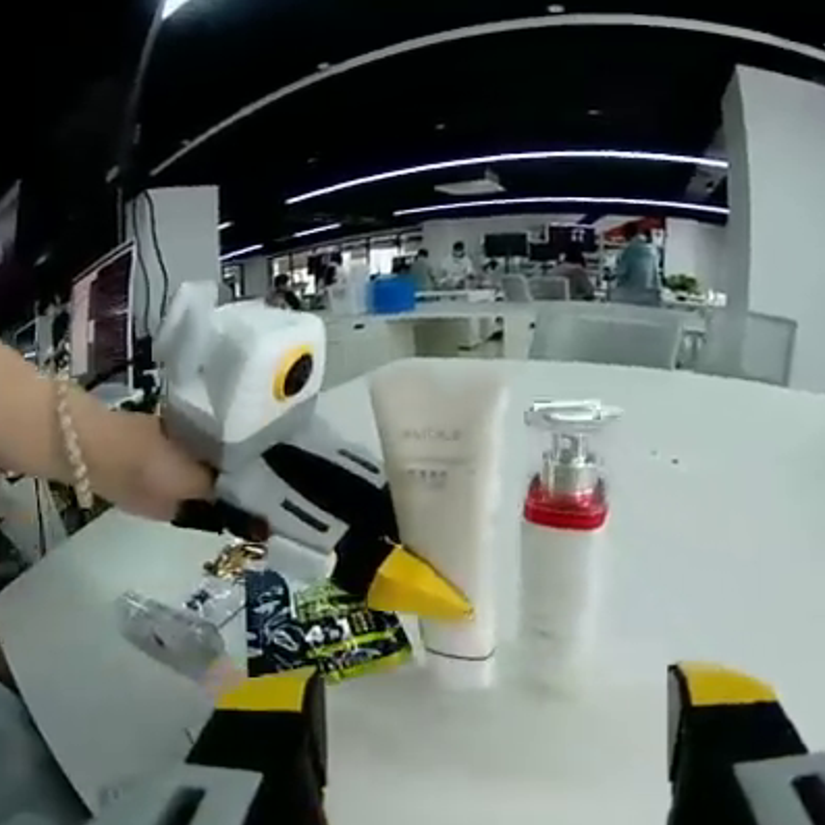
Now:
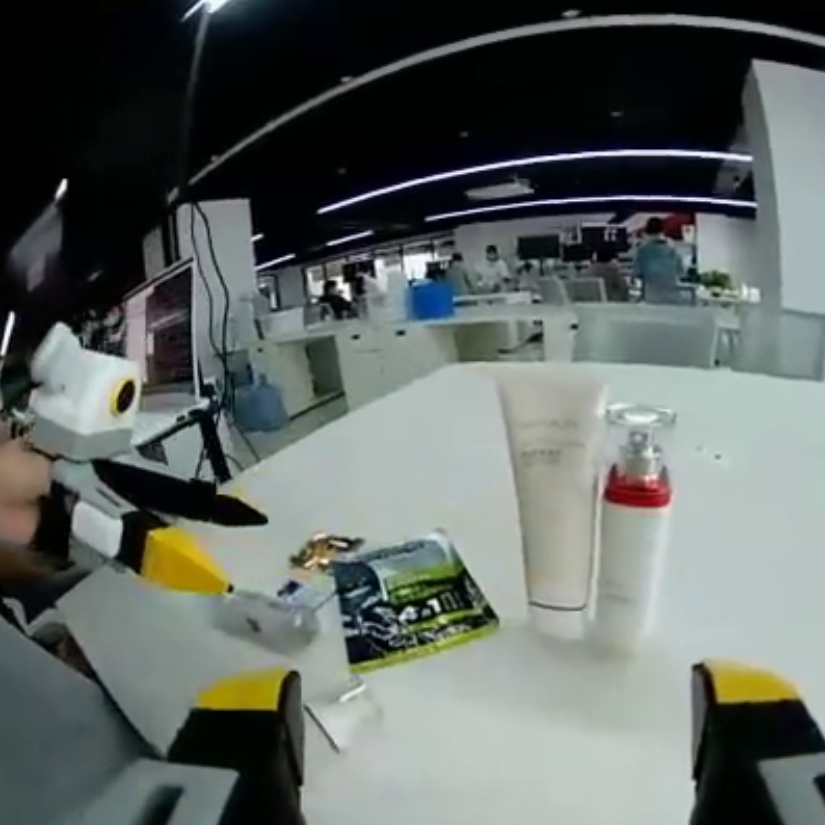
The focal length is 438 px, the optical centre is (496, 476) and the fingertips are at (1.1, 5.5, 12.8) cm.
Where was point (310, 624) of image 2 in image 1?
[213, 642]
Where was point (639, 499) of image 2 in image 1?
[565, 519]
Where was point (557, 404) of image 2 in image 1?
[442, 410]
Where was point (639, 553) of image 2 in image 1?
[566, 583]
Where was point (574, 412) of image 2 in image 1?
[462, 420]
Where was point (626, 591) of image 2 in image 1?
[552, 626]
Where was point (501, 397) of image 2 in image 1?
[374, 401]
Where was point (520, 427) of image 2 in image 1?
[400, 436]
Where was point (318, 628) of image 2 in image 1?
[222, 647]
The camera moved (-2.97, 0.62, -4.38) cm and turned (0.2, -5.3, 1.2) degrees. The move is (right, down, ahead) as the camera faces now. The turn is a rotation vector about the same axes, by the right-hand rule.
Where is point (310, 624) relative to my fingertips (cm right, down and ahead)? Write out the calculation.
In image 1: (213, 642)
Lens distortion: too large to triangulate
Depth ≈ 30.5 cm
Right of the camera ≈ -14.5 cm
Down from the camera ≈ 11.5 cm
Offset = (right, down, depth) − fingertips = (-14.5, 11.5, 30.5) − (1.1, 5.5, 12.8) = (-15.6, 6.0, 17.7) cm
Between the fingers? no
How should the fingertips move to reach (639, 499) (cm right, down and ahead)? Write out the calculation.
In image 1: (565, 519)
Lens distortion: too large to triangulate
Depth ≈ 22.8 cm
Right of the camera ≈ 7.7 cm
Down from the camera ≈ 1.2 cm
Offset = (right, down, depth) − fingertips = (7.7, 1.2, 22.8) − (1.1, 5.5, 12.8) = (6.6, -4.3, 10.0) cm
Between the fingers? no
